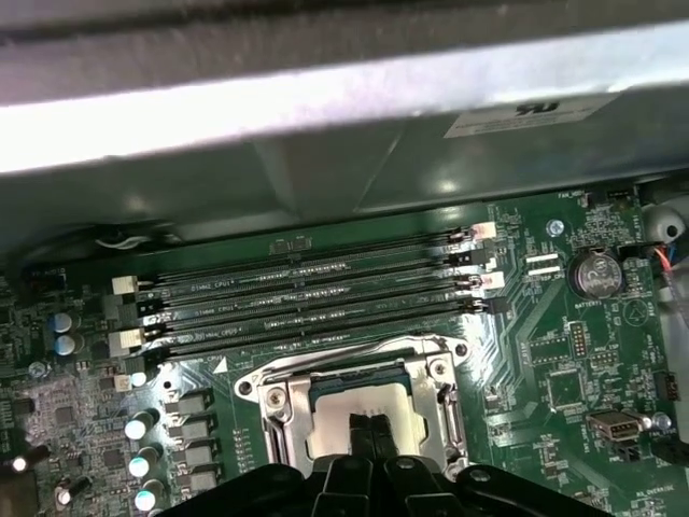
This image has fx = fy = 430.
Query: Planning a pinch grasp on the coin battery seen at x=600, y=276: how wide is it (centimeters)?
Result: 2.3 centimetres
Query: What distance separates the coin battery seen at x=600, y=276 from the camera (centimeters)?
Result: 18.7 centimetres
